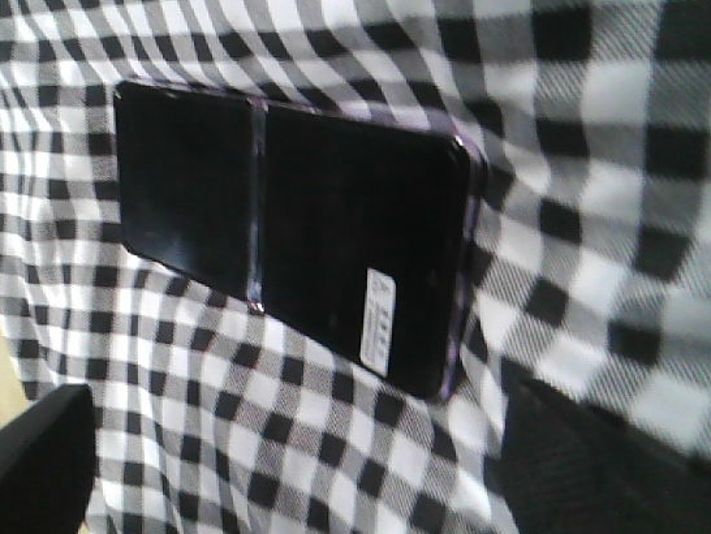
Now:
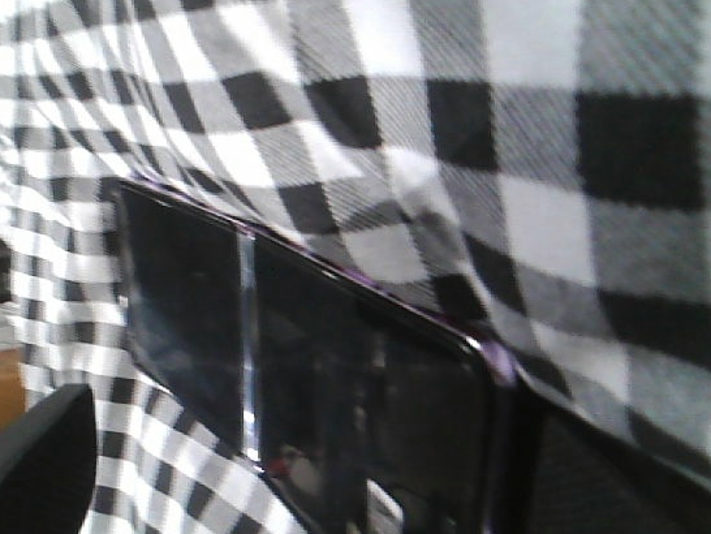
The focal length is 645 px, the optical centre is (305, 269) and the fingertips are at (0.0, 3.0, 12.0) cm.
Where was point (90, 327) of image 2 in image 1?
[73, 224]
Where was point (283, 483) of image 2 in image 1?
[281, 305]
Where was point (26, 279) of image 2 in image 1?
out of view
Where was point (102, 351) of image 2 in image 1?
[85, 245]
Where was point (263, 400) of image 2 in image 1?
[266, 245]
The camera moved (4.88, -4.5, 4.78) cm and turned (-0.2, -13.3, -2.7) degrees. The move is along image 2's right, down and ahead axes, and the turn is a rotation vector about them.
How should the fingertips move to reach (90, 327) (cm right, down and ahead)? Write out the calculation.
Match in image 1: (73, 224)
Lens distortion: small
With the camera's turn undone = (73, 224) rotated by (0.2, 13.3, 2.7) degrees = (234, 217)
Parallax in x = 234 - 90 = 144 px
Pixels from centre = 234 - 305 = -71 px
Depth = (focal length × move right - pixels from centre × move ahead) / parallax = (645 × 4.88 - (-71) × 4.78) / 144 = (3147.6 - (-339.38)) / 144 = 3486.98 / 144 = 24.2 cm
Right of the camera = (x - centre x) × depth / focal length = (90 - 305) × 24.2 / 645 = -8.1 cm
Down from the camera = (y - centre y) × depth / focal length = (327 - 269) × 24.2 / 645 = 2.2 cm
From the fingertips = (right, down, depth) - fingertips = (-8.1, 2.2, 24.2) - (0.0, 3.0, 12.0) = (-8.1, -0.8, 12.2) cm
Between the fingers? no
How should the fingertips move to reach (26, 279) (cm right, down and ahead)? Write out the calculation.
Match in image 1: out of view, so can't triangulate
Estimated depth ≈ 28.3 cm
Right of the camera = (x - centre x) × depth / focal length = (26 - 305) × 28.3 / 645 = -12.2 cm
Down from the camera = (y - centre y) × depth / focal length = (279 - 269) × 28.3 / 645 = 0.4 cm
From the fingertips = (right, down, depth) - fingertips = (-12.2, 0.4, 28.3) - (0.0, 3.0, 12.0) = (-12.2, -2.6, 16.3) cm
Between the fingers? no
